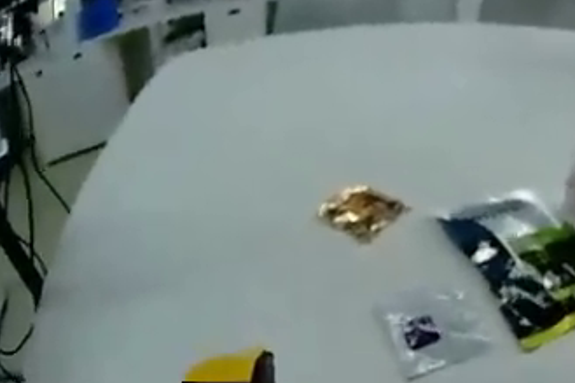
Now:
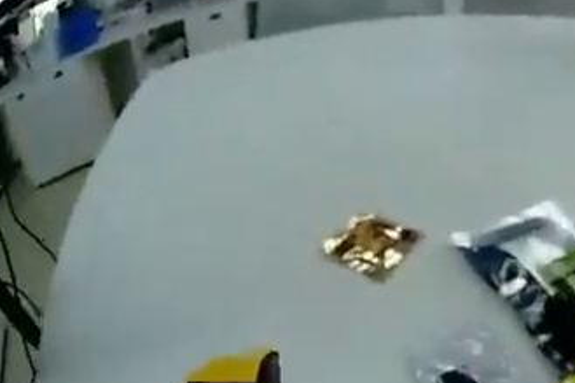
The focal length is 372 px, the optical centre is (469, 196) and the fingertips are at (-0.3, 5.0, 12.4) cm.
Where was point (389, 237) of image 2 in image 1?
[377, 207]
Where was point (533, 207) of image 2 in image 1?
[513, 191]
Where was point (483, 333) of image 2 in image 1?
[452, 292]
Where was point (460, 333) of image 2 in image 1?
[430, 291]
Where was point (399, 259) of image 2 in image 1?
[384, 225]
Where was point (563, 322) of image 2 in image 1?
[528, 290]
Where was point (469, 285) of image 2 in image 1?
[444, 251]
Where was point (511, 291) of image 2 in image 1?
[482, 259]
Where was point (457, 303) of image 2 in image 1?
[431, 266]
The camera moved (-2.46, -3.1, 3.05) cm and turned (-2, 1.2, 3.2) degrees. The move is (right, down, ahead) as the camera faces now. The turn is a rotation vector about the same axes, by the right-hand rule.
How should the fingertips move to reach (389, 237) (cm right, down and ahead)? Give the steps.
Same point in image 1: (377, 207)
Lens distortion: small
Corrected for the turn = (377, 207) rotated by (2, -1.2, -3.2) degrees = (369, 199)
Shift in y = 199 - 237 = -38 px
Pixels from centre = 199 - 196 = 3 px
Depth = (focal length · move down - pixels from centre · move ahead) / shift = (372 · (-3.1) - 3 · 3.05) / (-38) = (-1153.2 - 9.15) / (-38) = -1162.35 / (-38) = 30.6 cm
Right of the camera ≈ -6.7 cm
Down from the camera ≈ 3.5 cm
From the fingertips = (right, down, depth) - fingertips = (-6.7, 3.5, 30.6) - (-0.3, 5.0, 12.4) = (-6.4, -1.5, 18.2) cm
Is that point where the fingertips would close? no
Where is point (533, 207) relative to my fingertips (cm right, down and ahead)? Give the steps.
Same point in image 1: (513, 191)
Lens distortion: small
Corrected for the turn = (513, 191) rotated by (2, -1.2, -3.2) degrees = (504, 176)
Shift in y = 176 - 207 = -31 px
Pixels from centre = 176 - 196 = -20 px
Depth = (focal length · move down - pixels from centre · move ahead) / shift = (372 · (-3.1) - (-20) · 3.05) / (-31) = (-1153.2 - (-61)) / (-31) = -1092.2 / (-31) = 35.2 cm
Right of the camera = (x - centre x) · depth / focal length = (533 - 469) · 35.2 / 372 = 6.1 cm
Down from the camera = (y - centre y) · depth / focal length = (207 - 196) · 35.2 / 372 = 1.0 cm
From the fingertips = (right, down, depth) - fingertips = (6.1, 1.0, 35.2) - (-0.3, 5.0, 12.4) = (6.4, -4.0, 22.8) cm
Is that point where the fingertips would close? no
